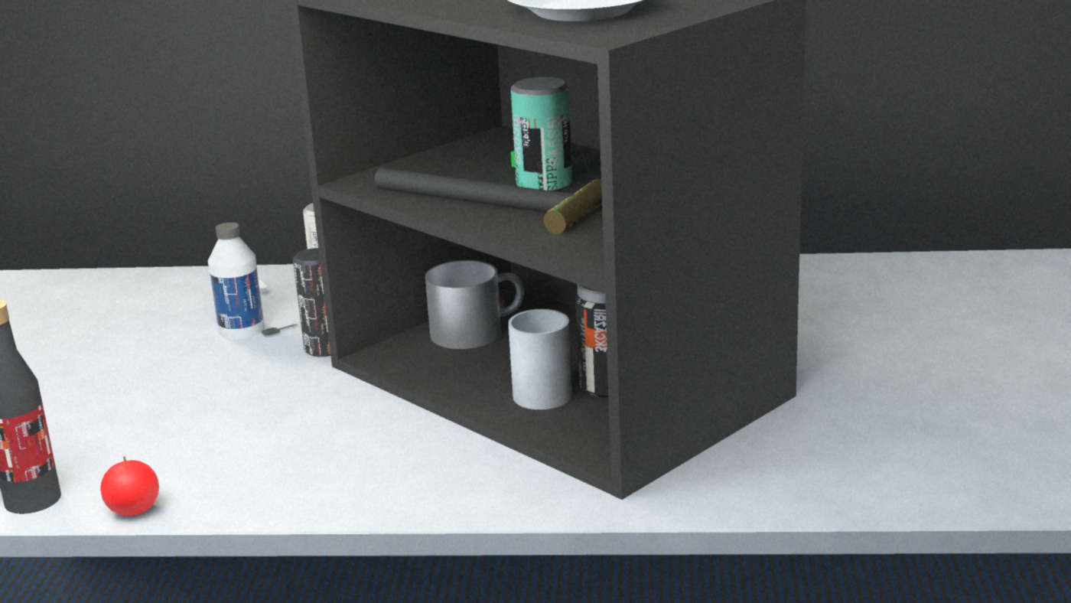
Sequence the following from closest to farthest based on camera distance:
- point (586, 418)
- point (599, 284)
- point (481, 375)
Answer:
1. point (599, 284)
2. point (586, 418)
3. point (481, 375)

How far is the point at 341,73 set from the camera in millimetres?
1739

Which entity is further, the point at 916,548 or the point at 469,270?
the point at 469,270

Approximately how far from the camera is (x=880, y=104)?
88.38 inches

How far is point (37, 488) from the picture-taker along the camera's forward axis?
1.563 meters

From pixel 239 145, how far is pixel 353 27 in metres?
0.664

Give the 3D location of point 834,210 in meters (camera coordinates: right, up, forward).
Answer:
(0.473, 0.145, 2.318)

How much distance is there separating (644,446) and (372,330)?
19.00 inches

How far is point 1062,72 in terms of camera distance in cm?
220.6

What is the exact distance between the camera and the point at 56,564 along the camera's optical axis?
8.626ft

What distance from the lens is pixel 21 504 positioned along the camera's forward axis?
1.564 meters

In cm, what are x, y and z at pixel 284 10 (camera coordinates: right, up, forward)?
(-38.5, 44.7, 224.9)

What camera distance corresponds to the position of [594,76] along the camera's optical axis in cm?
180.0

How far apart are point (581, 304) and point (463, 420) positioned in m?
0.192

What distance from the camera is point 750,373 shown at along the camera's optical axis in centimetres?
164.7

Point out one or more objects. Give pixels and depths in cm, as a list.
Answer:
- hammer [499, 195]: 164.1 cm
- bottle [235, 285]: 192.7 cm

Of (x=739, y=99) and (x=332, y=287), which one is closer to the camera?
(x=739, y=99)

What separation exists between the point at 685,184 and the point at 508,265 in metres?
0.587
